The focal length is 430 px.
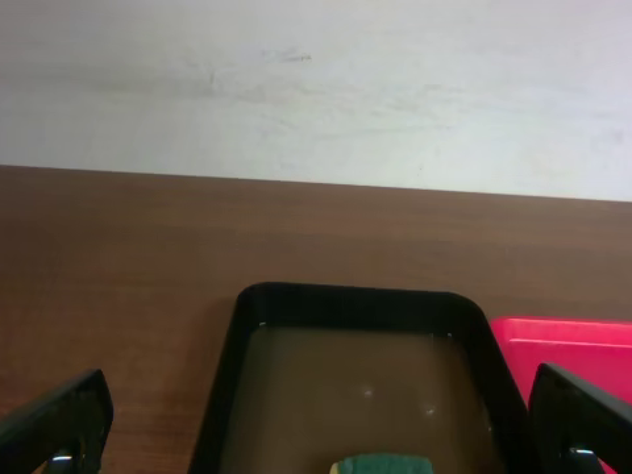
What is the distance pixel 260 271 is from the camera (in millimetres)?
432

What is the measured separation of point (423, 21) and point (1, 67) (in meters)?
0.567

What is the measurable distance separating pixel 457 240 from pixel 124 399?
0.383 m

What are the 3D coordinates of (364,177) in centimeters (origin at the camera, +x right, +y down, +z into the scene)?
(7.2, -8.9, 63.8)

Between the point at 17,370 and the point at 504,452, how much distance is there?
13.36 inches

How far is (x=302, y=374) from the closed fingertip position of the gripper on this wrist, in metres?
0.231

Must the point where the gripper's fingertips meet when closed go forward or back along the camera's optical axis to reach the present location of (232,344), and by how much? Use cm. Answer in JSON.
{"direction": "forward", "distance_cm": 20.7}

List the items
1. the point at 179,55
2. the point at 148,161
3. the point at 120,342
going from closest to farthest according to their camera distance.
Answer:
the point at 120,342
the point at 179,55
the point at 148,161

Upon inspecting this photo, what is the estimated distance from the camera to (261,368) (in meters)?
0.320

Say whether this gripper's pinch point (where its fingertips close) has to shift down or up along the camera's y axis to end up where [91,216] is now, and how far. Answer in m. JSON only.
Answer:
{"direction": "up", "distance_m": 0.059}

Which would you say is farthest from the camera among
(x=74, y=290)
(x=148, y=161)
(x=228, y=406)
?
(x=148, y=161)

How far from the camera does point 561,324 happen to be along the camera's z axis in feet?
1.171

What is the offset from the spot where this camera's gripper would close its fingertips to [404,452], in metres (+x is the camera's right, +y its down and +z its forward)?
(0.055, 0.101, 0.170)

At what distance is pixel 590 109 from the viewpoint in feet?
1.877

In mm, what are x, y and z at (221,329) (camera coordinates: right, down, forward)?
(-78, 77, 358)

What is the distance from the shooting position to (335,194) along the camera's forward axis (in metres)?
0.603

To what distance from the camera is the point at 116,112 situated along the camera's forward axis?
0.610m

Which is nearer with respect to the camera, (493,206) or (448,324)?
(448,324)

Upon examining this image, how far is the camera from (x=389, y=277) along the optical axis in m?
0.434

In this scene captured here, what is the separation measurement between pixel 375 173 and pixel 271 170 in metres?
0.155

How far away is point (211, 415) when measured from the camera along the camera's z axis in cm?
24.9

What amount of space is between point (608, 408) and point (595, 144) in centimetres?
65.0

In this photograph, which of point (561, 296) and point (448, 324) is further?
point (561, 296)

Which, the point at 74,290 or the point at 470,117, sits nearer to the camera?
the point at 74,290

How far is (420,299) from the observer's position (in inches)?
13.59

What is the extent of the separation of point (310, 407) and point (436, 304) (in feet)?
0.428

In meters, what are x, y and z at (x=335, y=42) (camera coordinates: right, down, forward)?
(0.025, -0.250, 0.550)
